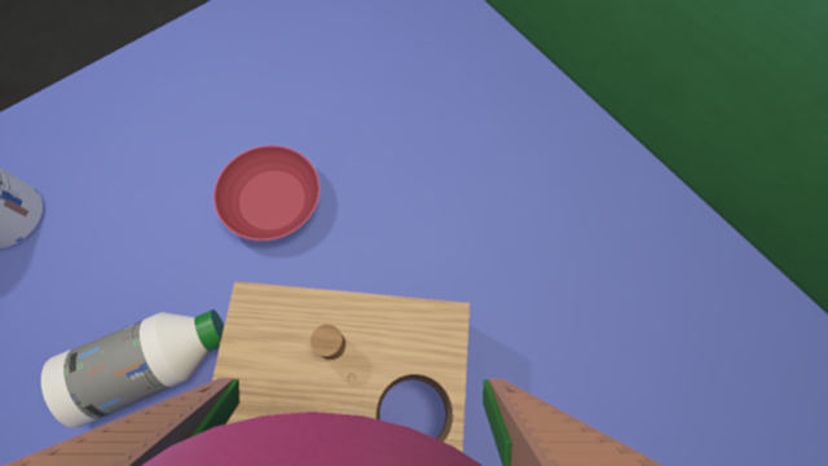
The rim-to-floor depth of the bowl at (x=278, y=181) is 1.8 centimetres.
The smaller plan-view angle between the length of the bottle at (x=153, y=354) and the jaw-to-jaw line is 25 deg.
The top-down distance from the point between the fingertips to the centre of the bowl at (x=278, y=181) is 20.9 centimetres.
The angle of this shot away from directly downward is 21 deg.
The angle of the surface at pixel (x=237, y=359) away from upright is 90 deg.
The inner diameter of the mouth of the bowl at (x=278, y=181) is 8.9 centimetres.
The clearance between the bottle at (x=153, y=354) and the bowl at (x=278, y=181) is 6.4 centimetres.
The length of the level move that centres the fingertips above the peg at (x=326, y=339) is 5.5 centimetres.
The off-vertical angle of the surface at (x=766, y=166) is 0 deg.
